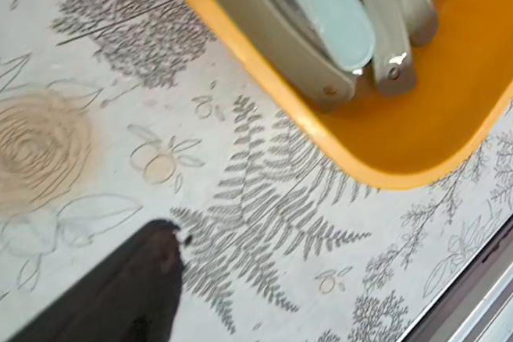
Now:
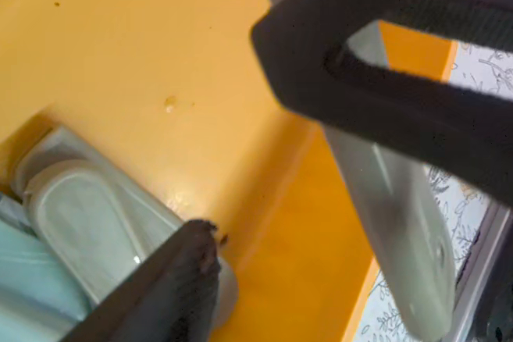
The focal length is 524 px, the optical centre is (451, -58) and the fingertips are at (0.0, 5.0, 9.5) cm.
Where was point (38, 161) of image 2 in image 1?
out of view
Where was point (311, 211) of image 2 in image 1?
out of view
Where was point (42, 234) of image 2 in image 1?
out of view
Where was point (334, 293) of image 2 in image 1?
[505, 56]
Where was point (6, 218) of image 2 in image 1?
out of view
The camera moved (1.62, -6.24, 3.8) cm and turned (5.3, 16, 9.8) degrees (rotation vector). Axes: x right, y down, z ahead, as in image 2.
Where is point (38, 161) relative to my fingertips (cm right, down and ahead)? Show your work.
In image 1: out of view, so can't triangulate
Depth ≈ 16.9 cm
Right of the camera ≈ -13.3 cm
Down from the camera ≈ 6.6 cm
Offset = (right, down, depth) - fingertips = (-13.3, 6.6, 16.9) - (0.0, 5.0, 9.5) = (-13.3, 1.6, 7.4) cm
If I closed now, would that point be between the fingertips? no
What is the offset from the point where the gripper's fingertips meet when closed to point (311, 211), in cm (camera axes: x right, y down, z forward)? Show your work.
In image 1: out of view, so can't triangulate
Depth ≈ 23.8 cm
Right of the camera ≈ -6.3 cm
Down from the camera ≈ 11.4 cm
Offset = (right, down, depth) - fingertips = (-6.3, 11.4, 23.8) - (0.0, 5.0, 9.5) = (-6.3, 6.4, 14.3) cm
If I closed now, would that point be between the fingertips? no
